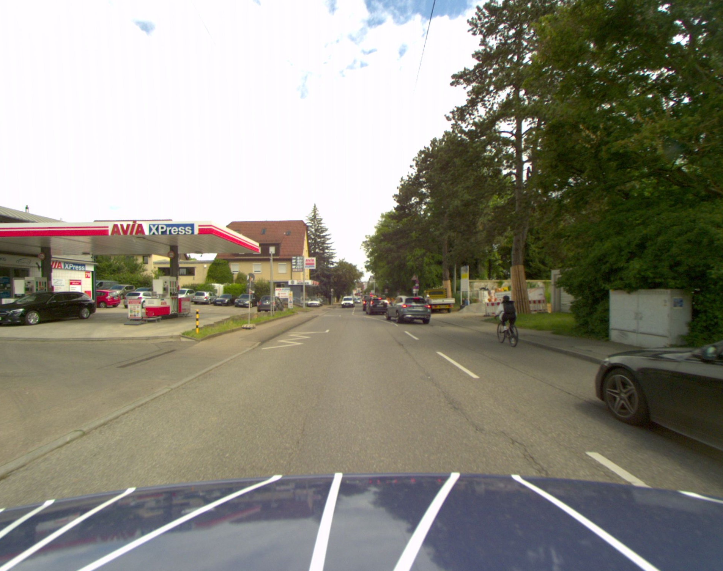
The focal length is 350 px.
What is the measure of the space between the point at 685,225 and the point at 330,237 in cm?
6500

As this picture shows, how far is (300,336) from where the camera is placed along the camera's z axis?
15136 mm

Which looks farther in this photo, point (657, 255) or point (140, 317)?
point (140, 317)

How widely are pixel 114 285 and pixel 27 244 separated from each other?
25854 millimetres

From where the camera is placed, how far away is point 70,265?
77.9 ft

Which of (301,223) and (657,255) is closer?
(657,255)

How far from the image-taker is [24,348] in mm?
9651

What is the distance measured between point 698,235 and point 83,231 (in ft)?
67.8

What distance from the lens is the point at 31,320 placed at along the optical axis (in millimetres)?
13938

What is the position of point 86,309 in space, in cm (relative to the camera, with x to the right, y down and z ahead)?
(-1432, 122, 1701)

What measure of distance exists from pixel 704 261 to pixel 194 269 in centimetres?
6006

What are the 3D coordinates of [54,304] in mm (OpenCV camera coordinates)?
(-14221, 871, 15009)

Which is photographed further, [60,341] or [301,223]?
[301,223]

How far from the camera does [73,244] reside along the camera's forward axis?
16381mm

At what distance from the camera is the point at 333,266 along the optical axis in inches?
2724

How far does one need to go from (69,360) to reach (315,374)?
21.6 feet

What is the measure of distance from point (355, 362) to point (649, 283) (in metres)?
7.79

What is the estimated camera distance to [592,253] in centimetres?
1146

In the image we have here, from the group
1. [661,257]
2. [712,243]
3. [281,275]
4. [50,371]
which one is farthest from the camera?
[281,275]

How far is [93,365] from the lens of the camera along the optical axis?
8034mm

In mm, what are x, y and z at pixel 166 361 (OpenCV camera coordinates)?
(-5256, 2040, 8865)

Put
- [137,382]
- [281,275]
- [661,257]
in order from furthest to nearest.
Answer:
[281,275]
[661,257]
[137,382]

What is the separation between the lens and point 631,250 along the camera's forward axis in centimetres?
972
